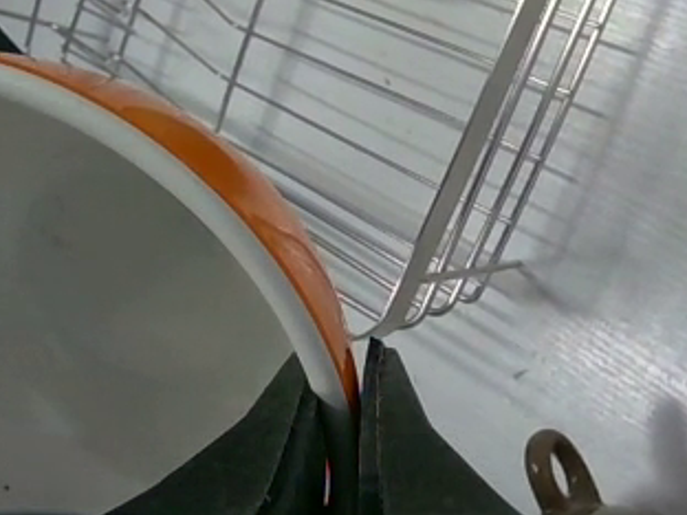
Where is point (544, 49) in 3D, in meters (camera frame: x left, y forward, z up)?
(-0.092, 0.391, 0.095)

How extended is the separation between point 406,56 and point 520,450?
203 millimetres

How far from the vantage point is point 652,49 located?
1.178ft

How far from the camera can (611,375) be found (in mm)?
366

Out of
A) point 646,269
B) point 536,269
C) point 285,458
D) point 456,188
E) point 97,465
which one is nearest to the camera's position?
point 285,458

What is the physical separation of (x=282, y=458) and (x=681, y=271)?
0.294 m

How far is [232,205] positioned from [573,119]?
11.78 inches

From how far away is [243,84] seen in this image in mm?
516

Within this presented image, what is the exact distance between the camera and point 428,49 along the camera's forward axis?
432mm

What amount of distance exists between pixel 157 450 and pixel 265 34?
0.371 meters

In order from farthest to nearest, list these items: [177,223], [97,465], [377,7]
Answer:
[377,7], [97,465], [177,223]

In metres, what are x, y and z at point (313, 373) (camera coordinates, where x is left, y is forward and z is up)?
(0.004, 0.119, -0.016)

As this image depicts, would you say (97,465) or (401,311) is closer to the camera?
(97,465)

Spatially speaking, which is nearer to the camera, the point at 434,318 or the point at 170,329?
the point at 170,329

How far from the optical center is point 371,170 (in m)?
0.453

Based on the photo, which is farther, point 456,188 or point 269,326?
point 456,188

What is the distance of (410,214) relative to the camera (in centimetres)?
43.6

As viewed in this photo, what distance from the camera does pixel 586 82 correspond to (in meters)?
0.377

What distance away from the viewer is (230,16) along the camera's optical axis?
0.526 metres

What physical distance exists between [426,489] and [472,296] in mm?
302

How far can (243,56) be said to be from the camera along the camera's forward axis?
0.515m

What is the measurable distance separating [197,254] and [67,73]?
49 mm

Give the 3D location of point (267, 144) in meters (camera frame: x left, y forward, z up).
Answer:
(0.044, 0.502, 0.065)
